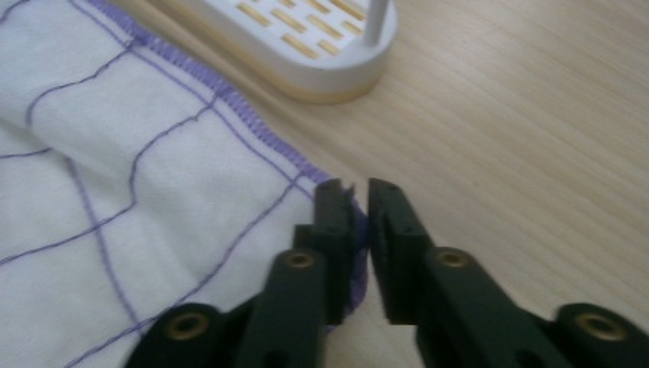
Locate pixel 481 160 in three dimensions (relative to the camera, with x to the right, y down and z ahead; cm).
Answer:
(7.4, -1.1, 15.5)

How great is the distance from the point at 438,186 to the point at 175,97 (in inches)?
4.86

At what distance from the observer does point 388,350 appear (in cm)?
12.2

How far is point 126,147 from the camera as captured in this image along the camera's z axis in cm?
12.6

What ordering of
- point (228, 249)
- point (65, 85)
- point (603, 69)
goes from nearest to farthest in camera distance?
point (228, 249) → point (65, 85) → point (603, 69)

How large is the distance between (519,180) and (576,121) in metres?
0.050

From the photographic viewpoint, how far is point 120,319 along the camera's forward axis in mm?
115

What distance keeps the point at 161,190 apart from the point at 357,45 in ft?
0.328

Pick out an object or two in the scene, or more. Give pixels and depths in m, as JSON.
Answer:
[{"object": "purple hem", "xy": [268, 141], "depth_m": 0.139}]

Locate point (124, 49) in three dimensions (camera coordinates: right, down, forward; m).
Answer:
(-0.097, -0.065, 0.161)

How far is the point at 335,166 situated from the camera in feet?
0.493

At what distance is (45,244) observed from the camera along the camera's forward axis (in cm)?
11.8

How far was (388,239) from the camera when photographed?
0.078 meters

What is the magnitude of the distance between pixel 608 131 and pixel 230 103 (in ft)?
0.608

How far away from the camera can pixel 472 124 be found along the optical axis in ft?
0.534

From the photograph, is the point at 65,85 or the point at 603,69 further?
the point at 603,69

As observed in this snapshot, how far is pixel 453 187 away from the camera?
5.87 inches

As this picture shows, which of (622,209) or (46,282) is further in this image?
(622,209)
